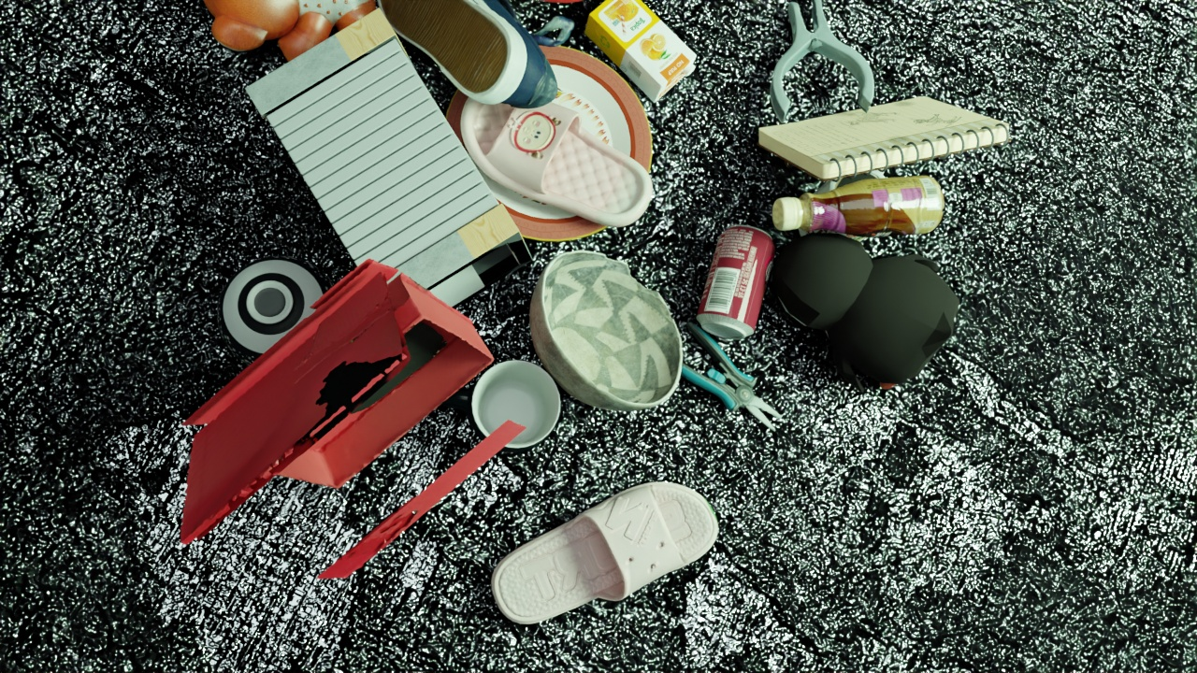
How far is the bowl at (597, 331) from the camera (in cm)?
87.3
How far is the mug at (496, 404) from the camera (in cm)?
85.1
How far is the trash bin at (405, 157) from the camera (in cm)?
84.2
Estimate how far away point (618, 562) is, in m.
0.825
